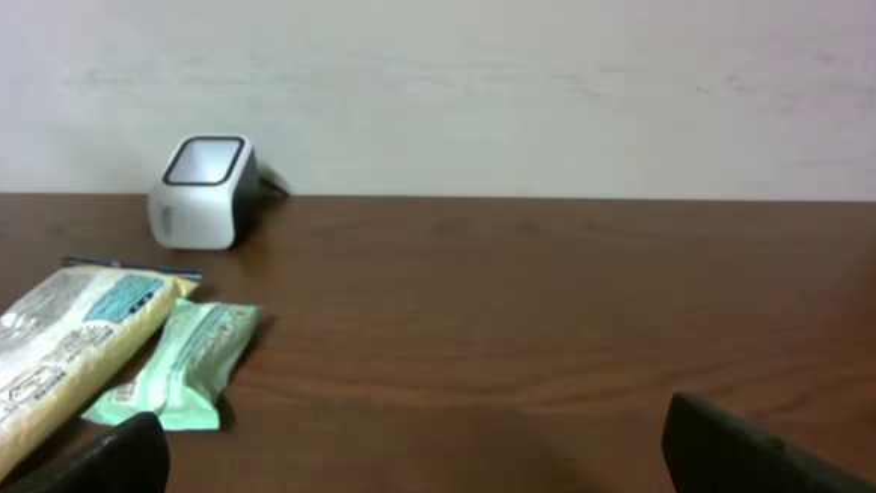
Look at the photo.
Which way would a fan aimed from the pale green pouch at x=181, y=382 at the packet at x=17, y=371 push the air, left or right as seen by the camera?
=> Left
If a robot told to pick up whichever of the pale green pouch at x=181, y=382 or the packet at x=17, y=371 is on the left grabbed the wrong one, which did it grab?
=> The pale green pouch
